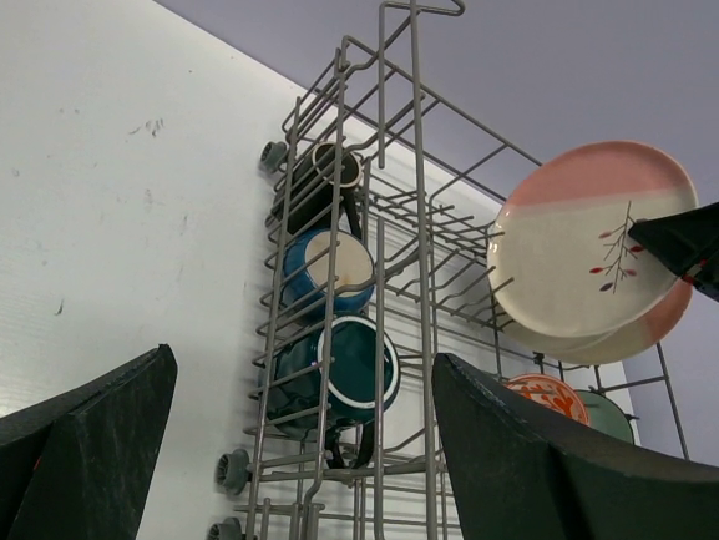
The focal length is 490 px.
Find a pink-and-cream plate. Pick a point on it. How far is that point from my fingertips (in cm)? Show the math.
Where the fingertips would meet: pixel (302, 360), depth ≈ 14.9 cm
Pink-and-cream plate: pixel (586, 281), depth ≈ 47.7 cm
Forward = object depth - fingertip depth = 47.7 - 14.9 = 32.8 cm
Right of the fingertips ≈ 26.6 cm
Down from the fingertips ≈ -3.9 cm
Total distance = sqrt(forward^2 + right^2 + down^2) = sqrt(32.8^2 + 26.6^2 + (-3.9)^2) = 42.4 cm
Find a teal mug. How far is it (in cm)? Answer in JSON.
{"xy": [353, 371], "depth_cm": 35.3}
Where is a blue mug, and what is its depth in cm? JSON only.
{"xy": [353, 258], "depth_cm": 42.0}
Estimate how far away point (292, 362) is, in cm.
35.7
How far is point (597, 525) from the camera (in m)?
0.061
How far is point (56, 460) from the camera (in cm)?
8.5
